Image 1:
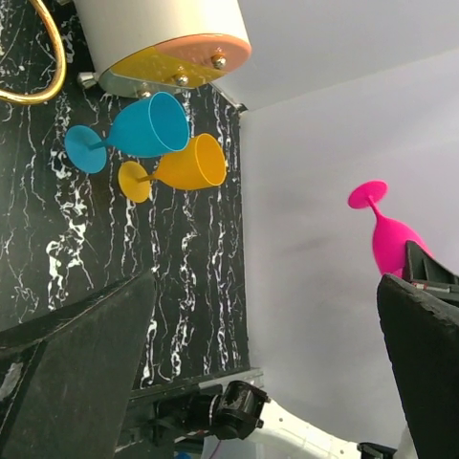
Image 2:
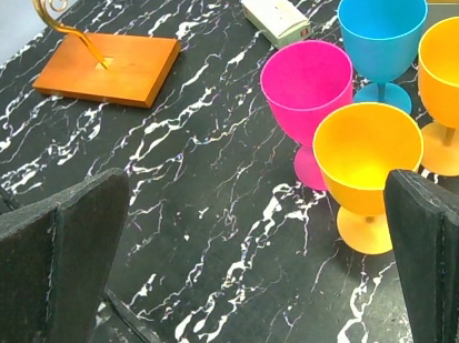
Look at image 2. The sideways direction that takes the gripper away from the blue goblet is left.
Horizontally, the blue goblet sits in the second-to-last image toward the left.
